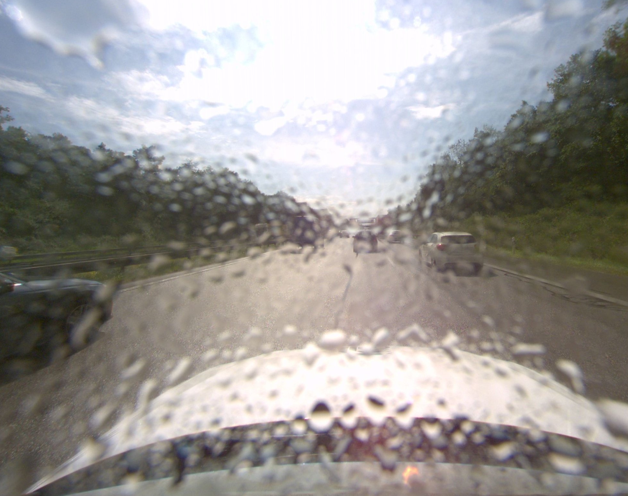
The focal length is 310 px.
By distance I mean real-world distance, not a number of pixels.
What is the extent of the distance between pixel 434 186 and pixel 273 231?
37825 mm

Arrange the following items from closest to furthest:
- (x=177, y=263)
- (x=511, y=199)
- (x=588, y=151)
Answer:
(x=177, y=263), (x=588, y=151), (x=511, y=199)

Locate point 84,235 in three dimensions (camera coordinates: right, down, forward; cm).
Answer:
(-2640, -157, 4123)

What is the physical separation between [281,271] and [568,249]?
50.7ft

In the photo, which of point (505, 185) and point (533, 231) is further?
point (505, 185)

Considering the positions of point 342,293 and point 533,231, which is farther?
point 533,231

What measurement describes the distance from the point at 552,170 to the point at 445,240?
71.1 ft

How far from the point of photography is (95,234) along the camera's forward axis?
141ft

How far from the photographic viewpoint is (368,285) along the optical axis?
8576 mm

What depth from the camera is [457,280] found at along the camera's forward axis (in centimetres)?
889

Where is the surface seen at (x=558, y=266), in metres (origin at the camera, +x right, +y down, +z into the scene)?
(9.61, 0.78, 11.05)

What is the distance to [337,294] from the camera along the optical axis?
7.52 metres

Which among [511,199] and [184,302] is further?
[511,199]

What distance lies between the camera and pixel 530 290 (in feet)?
22.4

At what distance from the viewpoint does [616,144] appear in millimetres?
16492

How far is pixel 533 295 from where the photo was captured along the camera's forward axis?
641 centimetres

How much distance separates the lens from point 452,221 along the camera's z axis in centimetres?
4899

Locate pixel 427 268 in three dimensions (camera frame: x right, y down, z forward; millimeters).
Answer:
(4482, 800, 11785)

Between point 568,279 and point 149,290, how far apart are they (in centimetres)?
1181

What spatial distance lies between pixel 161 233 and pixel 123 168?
10.7 meters

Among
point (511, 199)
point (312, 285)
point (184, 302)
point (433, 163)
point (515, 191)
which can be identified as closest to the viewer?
point (184, 302)

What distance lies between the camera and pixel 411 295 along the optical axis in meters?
6.99

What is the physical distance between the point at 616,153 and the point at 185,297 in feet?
81.5
